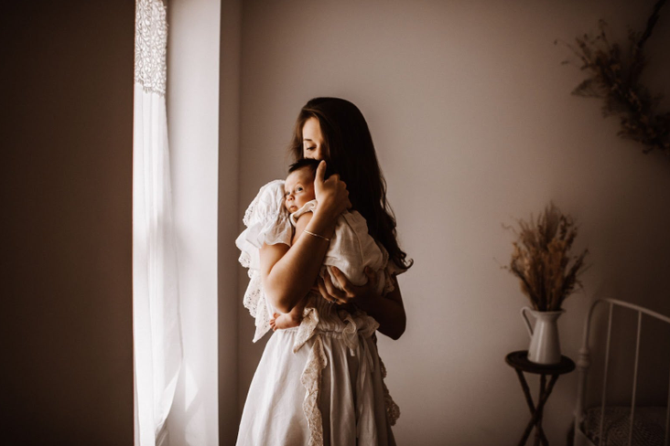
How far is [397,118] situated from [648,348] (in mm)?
1854

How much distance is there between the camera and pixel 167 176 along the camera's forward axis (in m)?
1.51

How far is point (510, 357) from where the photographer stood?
2011 mm

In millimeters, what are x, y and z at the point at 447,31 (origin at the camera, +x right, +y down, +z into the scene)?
(581, -992, 2068)

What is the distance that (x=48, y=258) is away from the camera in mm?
653

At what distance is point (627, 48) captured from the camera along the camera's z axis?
6.82 feet

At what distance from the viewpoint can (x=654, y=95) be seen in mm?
2104

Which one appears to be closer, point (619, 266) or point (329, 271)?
point (329, 271)

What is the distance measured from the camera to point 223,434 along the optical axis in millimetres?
1768

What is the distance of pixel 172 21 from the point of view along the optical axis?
1.62m

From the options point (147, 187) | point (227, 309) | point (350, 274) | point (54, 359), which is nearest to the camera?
point (54, 359)

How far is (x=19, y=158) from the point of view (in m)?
0.60

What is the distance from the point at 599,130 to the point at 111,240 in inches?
91.7

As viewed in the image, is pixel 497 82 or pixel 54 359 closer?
pixel 54 359

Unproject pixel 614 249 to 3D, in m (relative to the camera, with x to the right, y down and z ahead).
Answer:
(1.51, 0.15, 2.15)

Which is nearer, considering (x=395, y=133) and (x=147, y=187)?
(x=147, y=187)

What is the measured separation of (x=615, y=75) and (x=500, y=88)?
0.57 metres

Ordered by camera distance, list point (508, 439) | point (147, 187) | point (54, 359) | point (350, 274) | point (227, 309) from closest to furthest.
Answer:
point (54, 359) → point (350, 274) → point (147, 187) → point (227, 309) → point (508, 439)

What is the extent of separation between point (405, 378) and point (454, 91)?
155 centimetres

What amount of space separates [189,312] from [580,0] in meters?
2.44

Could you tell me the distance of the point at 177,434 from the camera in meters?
1.70

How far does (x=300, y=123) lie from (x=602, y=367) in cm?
214

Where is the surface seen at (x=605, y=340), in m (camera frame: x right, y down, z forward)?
(1.47, 0.64, 2.17)
